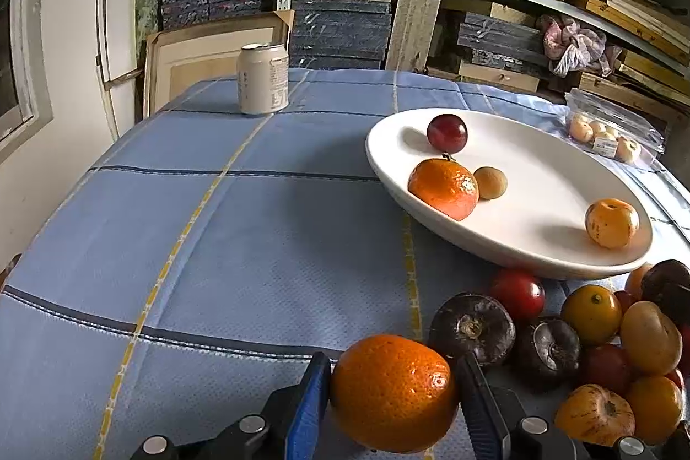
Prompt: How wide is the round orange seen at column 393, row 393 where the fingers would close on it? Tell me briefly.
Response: roughly 4 centimeters

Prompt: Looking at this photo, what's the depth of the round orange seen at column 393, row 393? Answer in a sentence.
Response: The camera is 10 centimeters from the round orange seen at column 393, row 393.

